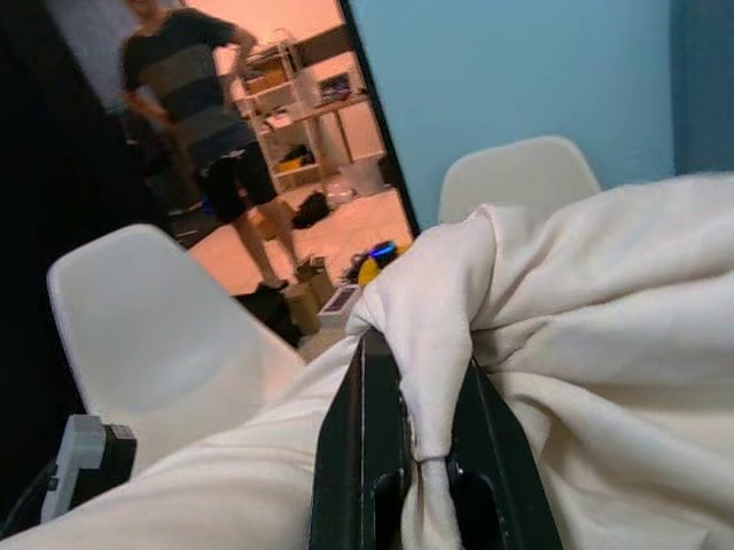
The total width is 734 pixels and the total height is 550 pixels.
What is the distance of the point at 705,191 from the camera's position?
9.9 cm

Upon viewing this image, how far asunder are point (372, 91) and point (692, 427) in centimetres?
79.3

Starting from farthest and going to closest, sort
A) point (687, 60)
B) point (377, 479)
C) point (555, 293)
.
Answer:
point (687, 60) → point (555, 293) → point (377, 479)

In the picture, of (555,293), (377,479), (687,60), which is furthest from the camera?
(687,60)

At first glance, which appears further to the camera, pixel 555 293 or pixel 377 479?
pixel 555 293

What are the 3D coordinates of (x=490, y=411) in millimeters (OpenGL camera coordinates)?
(20, -23, -73)

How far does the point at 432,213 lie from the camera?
86.2 centimetres

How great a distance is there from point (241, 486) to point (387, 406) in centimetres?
3.1

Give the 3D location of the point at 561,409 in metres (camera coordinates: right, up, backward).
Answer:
(0.036, -0.027, -0.085)

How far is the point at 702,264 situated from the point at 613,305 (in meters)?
0.017

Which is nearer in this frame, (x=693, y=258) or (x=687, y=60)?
(x=693, y=258)

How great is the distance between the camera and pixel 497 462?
66 millimetres

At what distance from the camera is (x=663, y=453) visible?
0.253ft

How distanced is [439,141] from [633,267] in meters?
0.748

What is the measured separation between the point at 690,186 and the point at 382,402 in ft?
0.277

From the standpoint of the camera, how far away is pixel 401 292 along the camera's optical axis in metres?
0.095

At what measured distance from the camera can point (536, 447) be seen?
8.4 cm

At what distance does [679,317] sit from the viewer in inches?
3.12

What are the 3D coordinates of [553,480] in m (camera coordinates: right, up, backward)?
(0.035, -0.040, -0.085)

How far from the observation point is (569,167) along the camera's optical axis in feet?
2.484

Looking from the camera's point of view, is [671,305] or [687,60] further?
[687,60]

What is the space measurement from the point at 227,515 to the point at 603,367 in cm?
7.2

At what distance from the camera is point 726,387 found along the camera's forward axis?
7.9 centimetres
